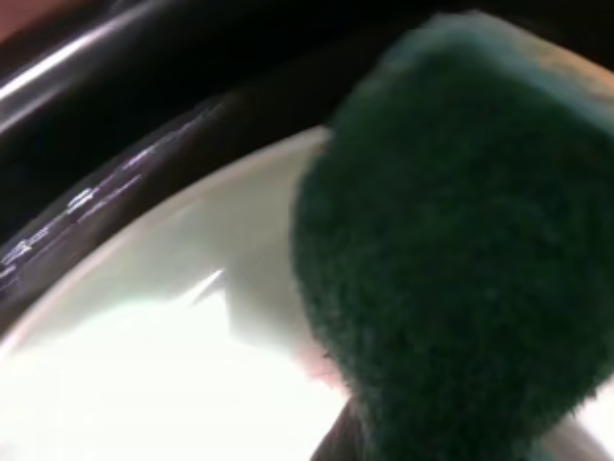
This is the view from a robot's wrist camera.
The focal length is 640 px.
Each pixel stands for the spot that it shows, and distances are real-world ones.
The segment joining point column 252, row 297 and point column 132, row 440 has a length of 3.4 centimeters.
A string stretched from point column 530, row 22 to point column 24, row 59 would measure 7.1 centimeters.
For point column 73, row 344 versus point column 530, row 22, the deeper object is point column 73, row 344.
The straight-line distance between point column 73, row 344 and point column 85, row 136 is 3.4 centimeters.
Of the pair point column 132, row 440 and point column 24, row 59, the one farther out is point column 132, row 440.
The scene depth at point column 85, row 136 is 9.6 centimeters.
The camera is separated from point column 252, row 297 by 10.2 centimeters.
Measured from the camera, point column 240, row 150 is 9.5 centimeters away.
